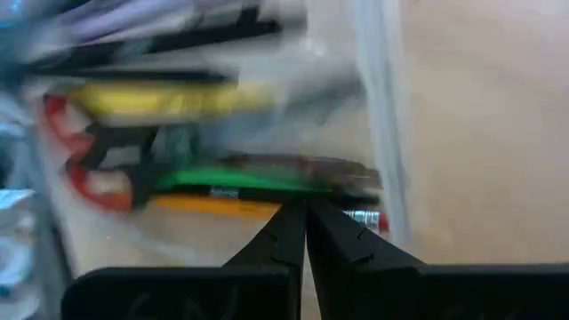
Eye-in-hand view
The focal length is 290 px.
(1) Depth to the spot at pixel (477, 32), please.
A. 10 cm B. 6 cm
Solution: A
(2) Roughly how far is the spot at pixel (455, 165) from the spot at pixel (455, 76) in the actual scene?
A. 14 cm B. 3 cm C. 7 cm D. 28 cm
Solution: B
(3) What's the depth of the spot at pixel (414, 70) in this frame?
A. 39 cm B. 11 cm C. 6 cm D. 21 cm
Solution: B
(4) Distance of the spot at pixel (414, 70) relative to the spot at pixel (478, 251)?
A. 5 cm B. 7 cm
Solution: B
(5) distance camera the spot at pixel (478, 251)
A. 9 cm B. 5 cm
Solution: A
